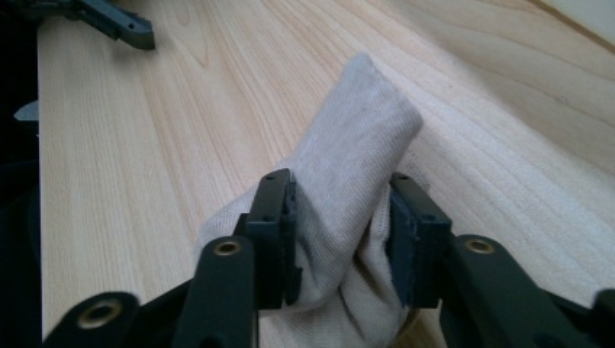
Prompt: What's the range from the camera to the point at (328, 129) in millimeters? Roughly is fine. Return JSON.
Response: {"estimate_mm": 94}

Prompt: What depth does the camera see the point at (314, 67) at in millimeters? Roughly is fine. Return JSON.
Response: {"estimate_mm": 158}

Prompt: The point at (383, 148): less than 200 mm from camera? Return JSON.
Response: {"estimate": true}

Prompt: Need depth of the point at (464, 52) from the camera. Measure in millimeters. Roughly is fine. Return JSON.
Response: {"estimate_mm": 133}

